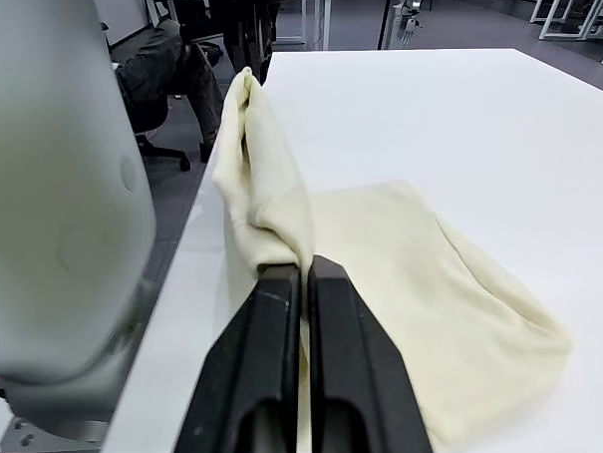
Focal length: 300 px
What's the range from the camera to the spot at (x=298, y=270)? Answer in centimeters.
8.3 cm
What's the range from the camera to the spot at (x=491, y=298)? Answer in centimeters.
20.4 cm
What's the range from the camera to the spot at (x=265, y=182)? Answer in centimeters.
10.6 cm
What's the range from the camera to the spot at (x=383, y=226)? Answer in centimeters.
27.5 cm
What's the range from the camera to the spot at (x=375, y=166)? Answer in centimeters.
38.1 cm
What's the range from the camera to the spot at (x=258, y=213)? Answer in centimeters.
9.5 cm
